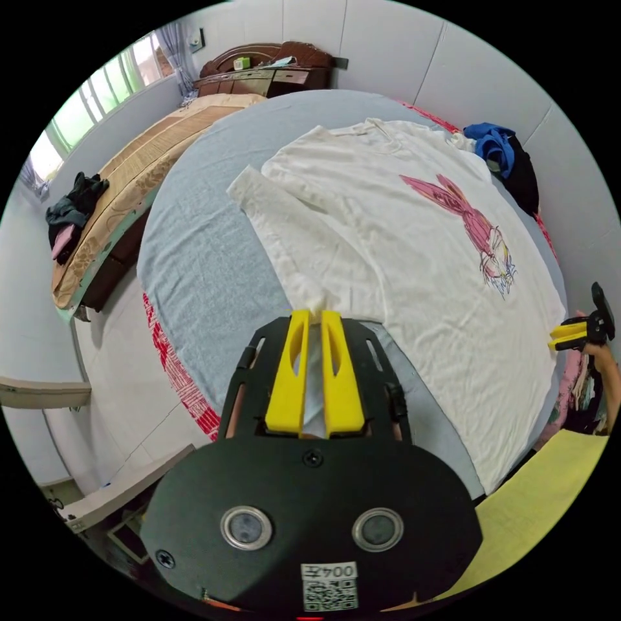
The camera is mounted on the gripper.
**Question:** Does this frame include the pale blue bed cover? Write 1 for yes and 0 for no.
**Answer:** 1

